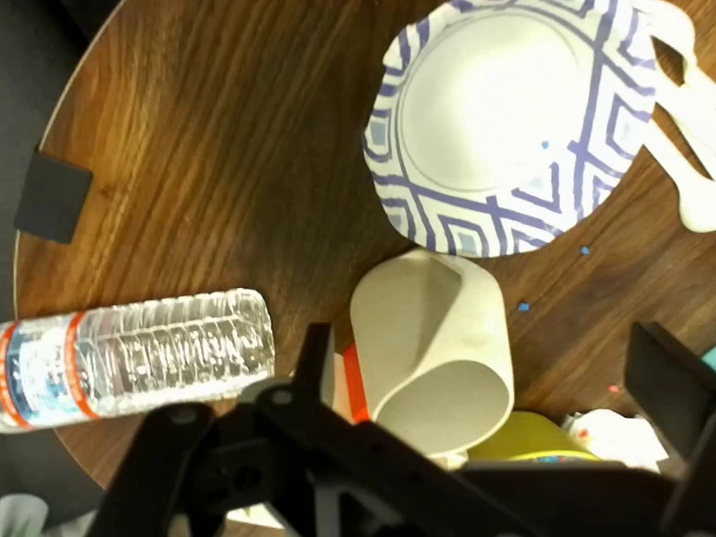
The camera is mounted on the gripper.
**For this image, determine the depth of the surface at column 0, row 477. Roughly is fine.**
107cm or so.

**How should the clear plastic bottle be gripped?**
Gently around its middle, without squeezing hard.

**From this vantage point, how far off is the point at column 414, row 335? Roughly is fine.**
About 28cm.

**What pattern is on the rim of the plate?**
Blue-purple geometric diamonds and lines.

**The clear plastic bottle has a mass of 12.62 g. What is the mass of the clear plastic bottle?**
The clear plastic bottle has a mass of 12.62 g.

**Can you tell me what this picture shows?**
A dark gripper is over a round wooden table that holds a patterned paper plate, a clear plastic bottle, a cream-white cup lying on its side, a yellow container and some white plastic utensils.

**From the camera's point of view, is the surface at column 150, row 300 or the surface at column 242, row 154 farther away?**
The surface at column 150, row 300 is the farther one.

